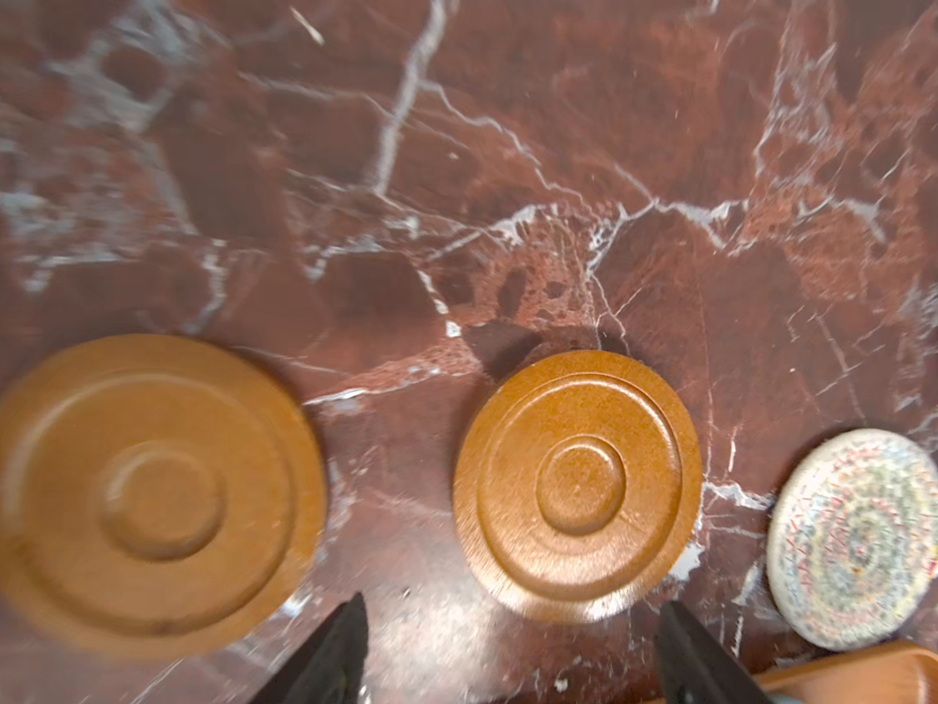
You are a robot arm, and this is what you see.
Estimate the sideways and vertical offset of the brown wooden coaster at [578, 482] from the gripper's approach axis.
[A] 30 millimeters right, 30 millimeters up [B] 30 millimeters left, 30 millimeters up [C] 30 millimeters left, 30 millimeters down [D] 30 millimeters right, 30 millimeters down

[D]

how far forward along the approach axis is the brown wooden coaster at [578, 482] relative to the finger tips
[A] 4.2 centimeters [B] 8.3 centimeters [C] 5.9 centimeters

[B]

